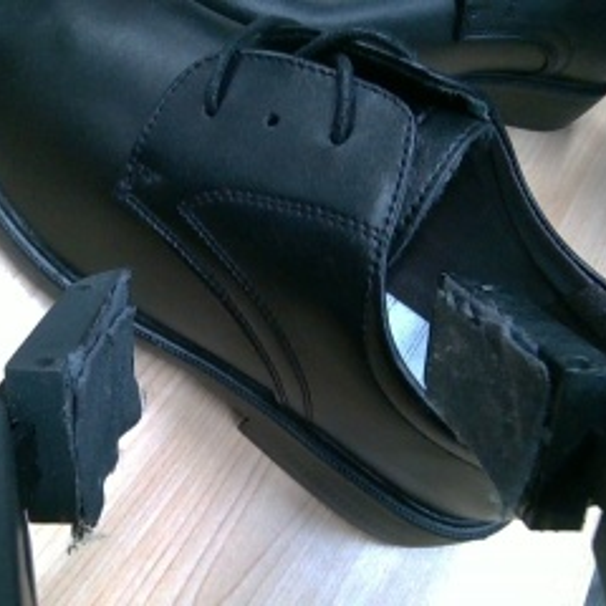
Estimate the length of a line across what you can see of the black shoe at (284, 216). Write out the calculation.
Real span ≈ 10.6 cm
Opposite edges: (174, 353), (411, 61)
Span in the image = √((411 − 174)² + (353 − 61)²) = 376 px
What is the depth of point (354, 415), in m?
0.143
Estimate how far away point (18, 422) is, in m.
0.071
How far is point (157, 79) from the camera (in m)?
0.149
